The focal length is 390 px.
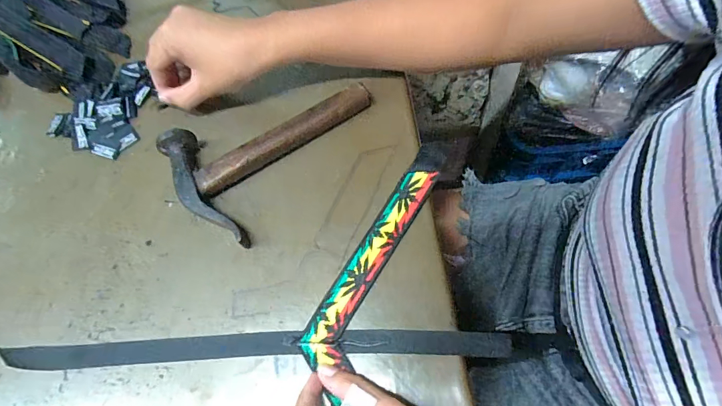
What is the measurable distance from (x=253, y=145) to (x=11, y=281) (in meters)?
0.228

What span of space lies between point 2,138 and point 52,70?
0.083 meters

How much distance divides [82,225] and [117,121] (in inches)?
4.18

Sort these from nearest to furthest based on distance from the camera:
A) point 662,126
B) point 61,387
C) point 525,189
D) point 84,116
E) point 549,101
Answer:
point 662,126, point 61,387, point 84,116, point 525,189, point 549,101

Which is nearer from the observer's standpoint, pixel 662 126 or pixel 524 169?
pixel 662 126

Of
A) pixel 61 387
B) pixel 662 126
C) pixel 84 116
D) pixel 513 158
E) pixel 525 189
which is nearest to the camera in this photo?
pixel 662 126

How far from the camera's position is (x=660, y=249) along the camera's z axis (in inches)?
7.71

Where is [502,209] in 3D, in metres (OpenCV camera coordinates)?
(0.172, 0.008, 0.470)

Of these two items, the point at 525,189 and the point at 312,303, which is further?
the point at 525,189

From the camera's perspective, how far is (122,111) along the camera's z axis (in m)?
0.388

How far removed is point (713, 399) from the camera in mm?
173

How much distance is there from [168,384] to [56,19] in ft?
1.320

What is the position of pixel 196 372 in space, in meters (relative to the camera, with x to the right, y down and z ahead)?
(-0.121, 0.125, 0.288)

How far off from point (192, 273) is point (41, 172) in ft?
0.635

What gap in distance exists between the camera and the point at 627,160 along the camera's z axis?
0.740ft

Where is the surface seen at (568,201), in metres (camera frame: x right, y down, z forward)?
(0.231, -0.001, 0.428)

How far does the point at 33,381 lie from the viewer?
291 millimetres

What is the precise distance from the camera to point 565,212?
423mm

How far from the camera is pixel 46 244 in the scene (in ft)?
1.114

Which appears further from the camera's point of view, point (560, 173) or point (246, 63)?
point (560, 173)

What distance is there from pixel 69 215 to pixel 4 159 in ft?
0.346

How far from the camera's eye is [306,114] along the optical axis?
13.80 inches

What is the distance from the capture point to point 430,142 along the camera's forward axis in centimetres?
86.5
